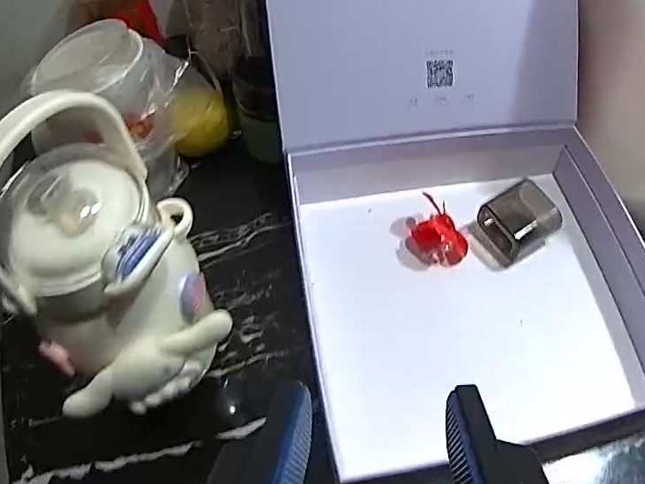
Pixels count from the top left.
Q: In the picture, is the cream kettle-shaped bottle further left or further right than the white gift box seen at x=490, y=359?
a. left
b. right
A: a.
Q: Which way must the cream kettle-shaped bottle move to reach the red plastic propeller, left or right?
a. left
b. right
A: b.
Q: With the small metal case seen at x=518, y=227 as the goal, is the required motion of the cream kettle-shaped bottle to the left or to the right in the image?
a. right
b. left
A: a.
